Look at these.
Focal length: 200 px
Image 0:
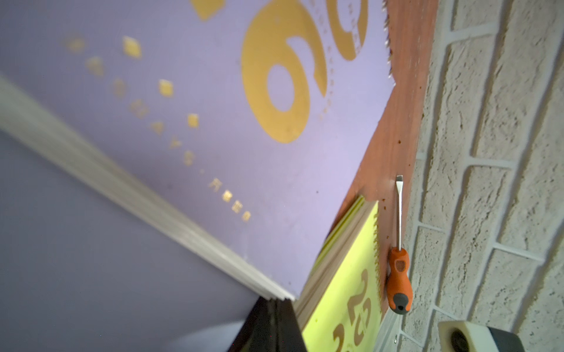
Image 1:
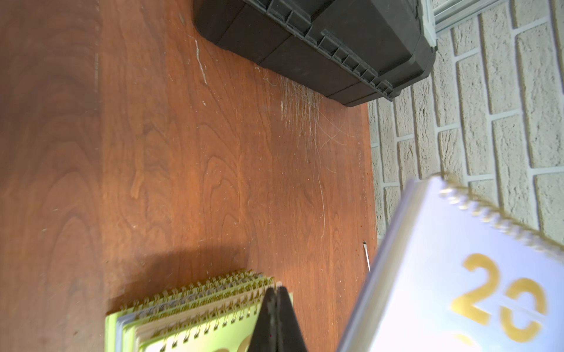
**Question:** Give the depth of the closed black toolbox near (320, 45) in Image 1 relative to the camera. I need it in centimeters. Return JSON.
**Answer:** {"result_cm": 25.8}

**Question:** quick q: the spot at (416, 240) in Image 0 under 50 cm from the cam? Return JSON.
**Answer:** {"result": true}

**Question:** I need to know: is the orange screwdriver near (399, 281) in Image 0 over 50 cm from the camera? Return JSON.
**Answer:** {"result": false}

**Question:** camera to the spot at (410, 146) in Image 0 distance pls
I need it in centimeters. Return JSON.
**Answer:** {"result_cm": 25.8}

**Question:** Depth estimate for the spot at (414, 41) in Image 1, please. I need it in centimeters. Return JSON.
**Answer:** {"result_cm": 28.9}

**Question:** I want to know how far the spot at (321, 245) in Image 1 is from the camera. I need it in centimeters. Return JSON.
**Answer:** {"result_cm": 38.3}

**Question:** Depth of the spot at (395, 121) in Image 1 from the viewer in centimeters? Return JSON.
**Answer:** {"result_cm": 56.4}

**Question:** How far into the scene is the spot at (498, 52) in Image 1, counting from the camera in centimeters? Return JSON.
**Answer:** {"result_cm": 42.1}

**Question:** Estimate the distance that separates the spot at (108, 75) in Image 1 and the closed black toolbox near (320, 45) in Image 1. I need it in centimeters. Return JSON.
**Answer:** {"result_cm": 24.1}

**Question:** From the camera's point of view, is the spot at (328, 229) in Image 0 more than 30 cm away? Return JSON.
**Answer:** {"result": false}

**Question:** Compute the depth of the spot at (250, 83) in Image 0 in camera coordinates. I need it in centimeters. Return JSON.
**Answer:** {"result_cm": 6.2}

